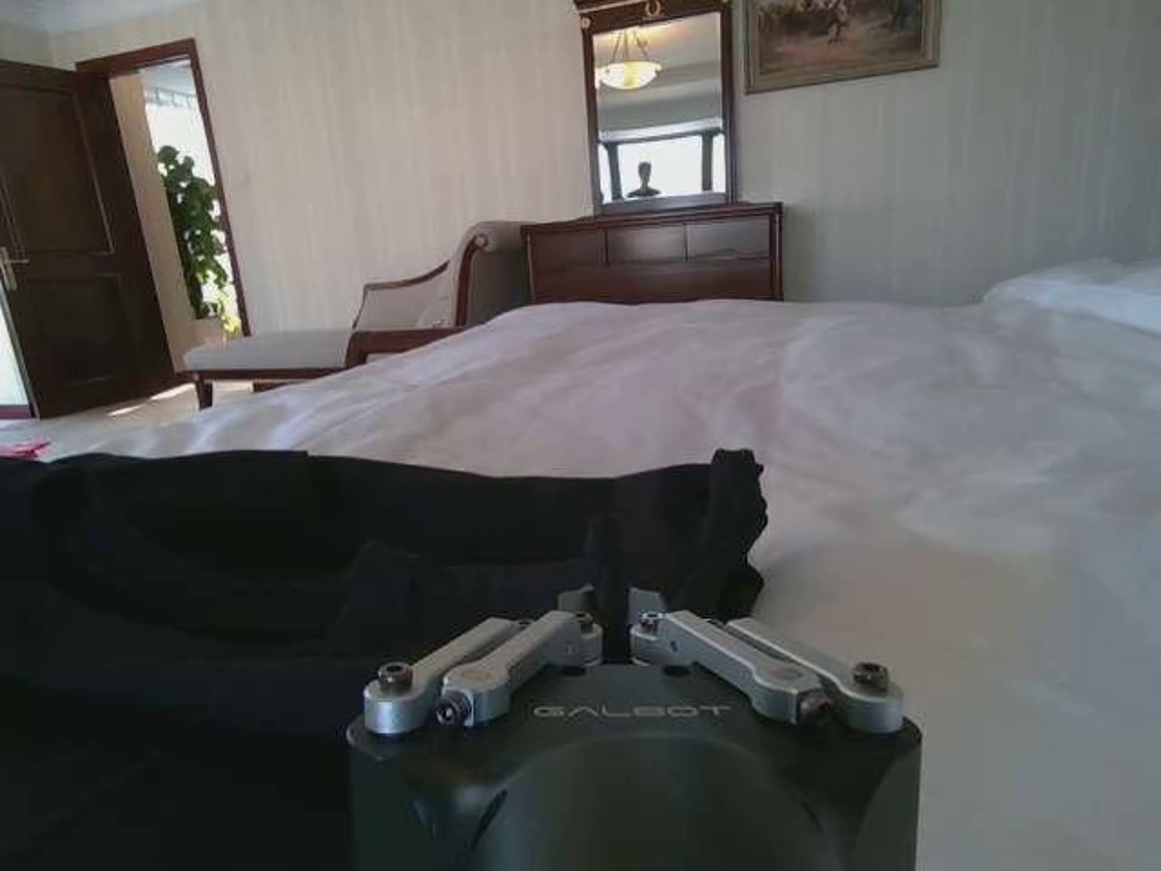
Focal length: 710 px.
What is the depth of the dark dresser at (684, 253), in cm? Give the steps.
True size ≈ 111.6 cm
Opposite edges: (529, 257), (781, 251)
Size in pixels = √((781 − 529)² + (257 − 251)²) = 252 px
Depth = focal length × true size / size in pixels = 710 × 111.6 / 252 = 314.4 cm
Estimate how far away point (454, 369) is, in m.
0.930
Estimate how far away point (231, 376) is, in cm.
363.3
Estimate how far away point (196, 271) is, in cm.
502.8
